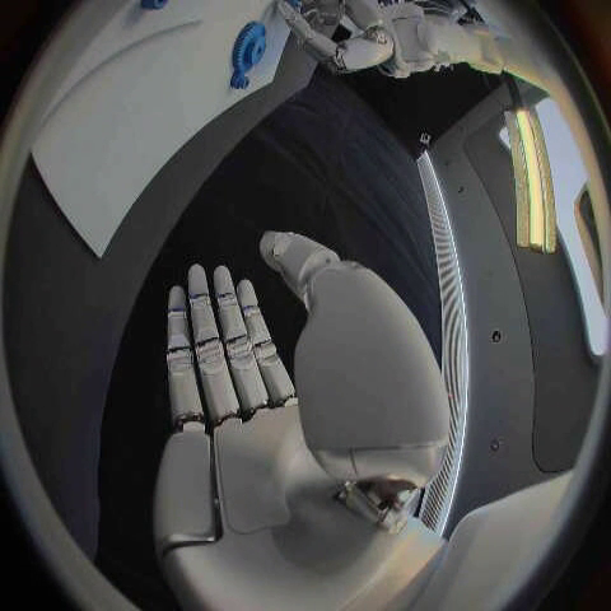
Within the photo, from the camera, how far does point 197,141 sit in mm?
159

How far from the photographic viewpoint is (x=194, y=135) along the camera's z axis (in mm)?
143
